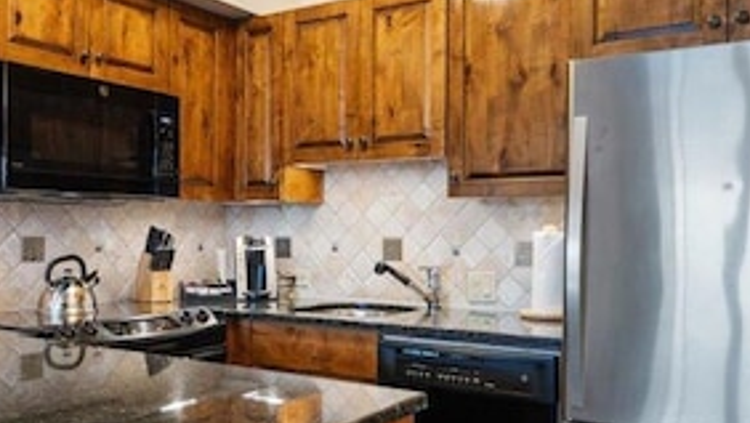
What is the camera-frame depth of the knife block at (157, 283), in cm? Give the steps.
Edges: (152, 254), (152, 306)
Actual span across the view: about 22.3 cm
Apparent span = 306 - 254 = 52 px
Focal length: about 750 px
Distance from the camera = focal length * actual span / apparent span = 750 * 22.3 / 52 = 321.6 cm
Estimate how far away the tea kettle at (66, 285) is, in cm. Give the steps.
Edges: (69, 253), (69, 326)
Actual span across the view: about 24.8 cm
Apparent span = 326 - 253 = 73 px
Distance from the camera = focal length * actual span / apparent span = 750 * 24.8 / 73 = 254.8 cm
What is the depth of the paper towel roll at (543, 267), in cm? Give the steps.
Edges: (552, 225), (541, 320)
Actual span across the view: about 33.3 cm
Apparent span = sqrt((552 - 541)^2 + (320 - 225)^2) = 96 px
Distance from the camera = focal length * actual span / apparent span = 750 * 33.3 / 96 = 260.2 cm
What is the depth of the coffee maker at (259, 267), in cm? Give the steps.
Edges: (255, 235), (254, 301)
Actual span across the view: about 30.1 cm
Apparent span = sqrt((255 - 254)^2 + (301 - 235)^2) = 66 px
Distance from the camera = focal length * actual span / apparent span = 750 * 30.1 / 66 = 342.0 cm
